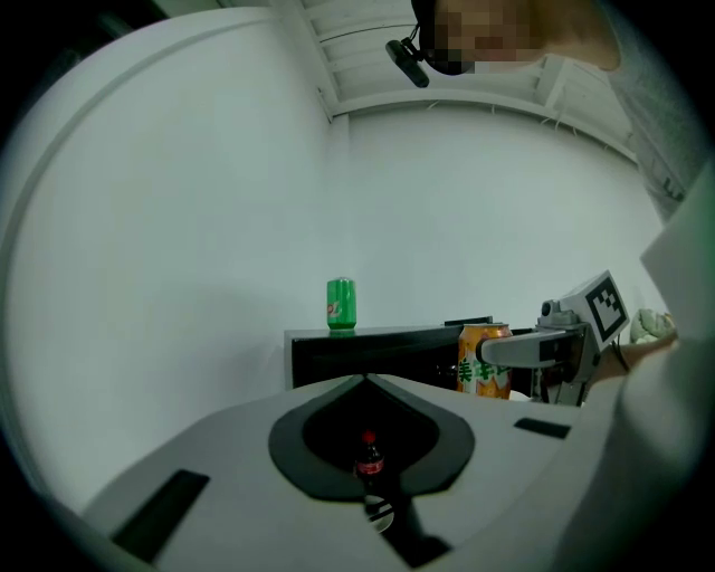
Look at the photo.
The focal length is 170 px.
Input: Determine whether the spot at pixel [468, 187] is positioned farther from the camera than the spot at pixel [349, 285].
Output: yes
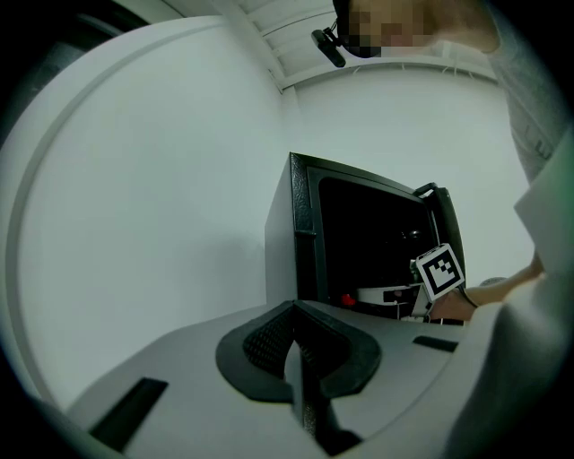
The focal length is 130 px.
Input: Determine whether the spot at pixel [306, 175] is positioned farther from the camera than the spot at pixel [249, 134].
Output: no
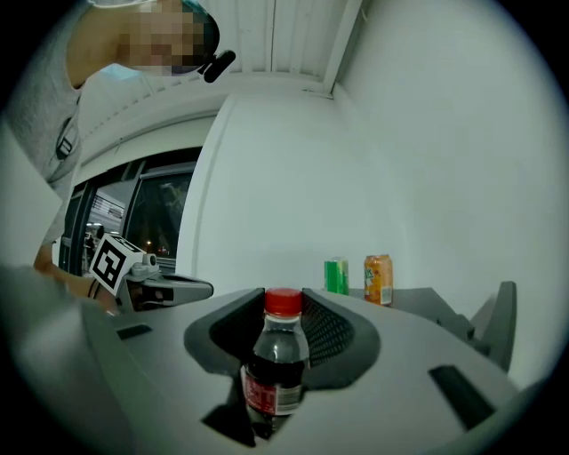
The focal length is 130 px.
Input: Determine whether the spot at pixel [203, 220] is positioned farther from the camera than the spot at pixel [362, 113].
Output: no
